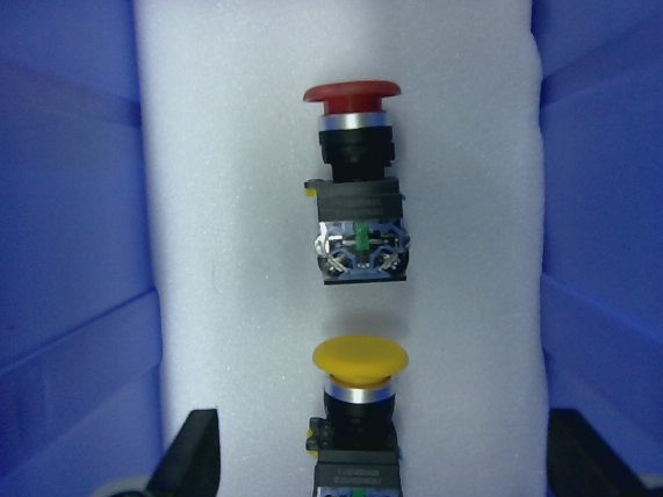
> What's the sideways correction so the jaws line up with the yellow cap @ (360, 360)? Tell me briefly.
From here, 0.7cm left.
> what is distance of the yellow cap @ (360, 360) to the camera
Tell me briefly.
About 21.1cm.
